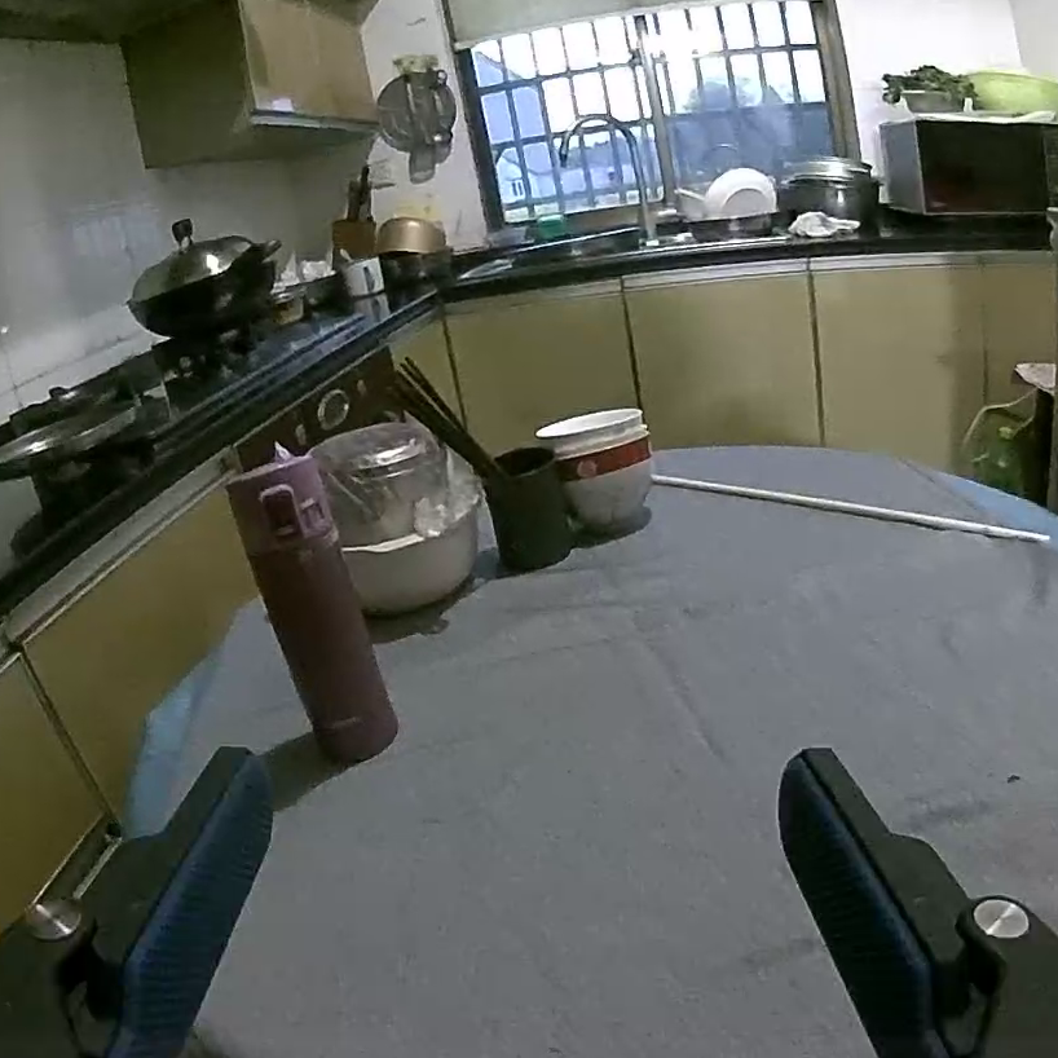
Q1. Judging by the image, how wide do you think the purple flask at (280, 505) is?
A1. 6.1 centimetres.

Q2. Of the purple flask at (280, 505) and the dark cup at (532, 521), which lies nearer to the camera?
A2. The purple flask.

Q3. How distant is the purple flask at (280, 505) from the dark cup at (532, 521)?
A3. 34.4 centimetres.

